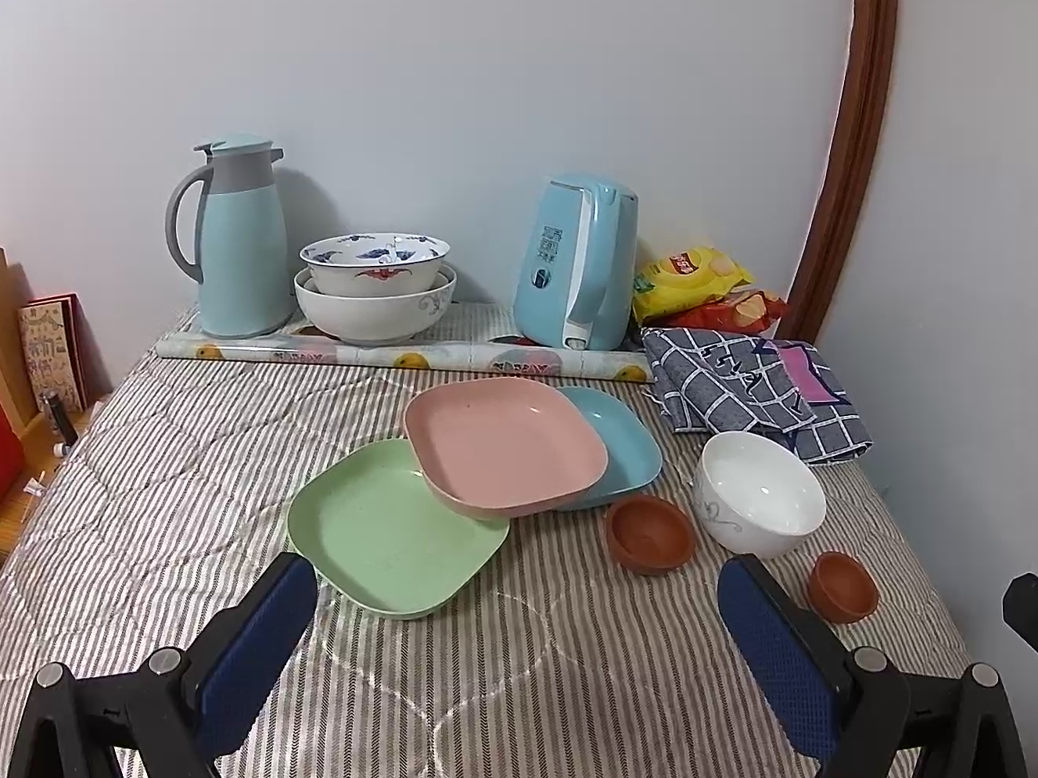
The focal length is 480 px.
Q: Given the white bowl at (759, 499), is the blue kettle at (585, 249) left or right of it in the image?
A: left
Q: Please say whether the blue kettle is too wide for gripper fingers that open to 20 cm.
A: no
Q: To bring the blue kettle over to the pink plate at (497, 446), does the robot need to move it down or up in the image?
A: down
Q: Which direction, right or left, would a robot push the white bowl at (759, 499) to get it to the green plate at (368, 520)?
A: left
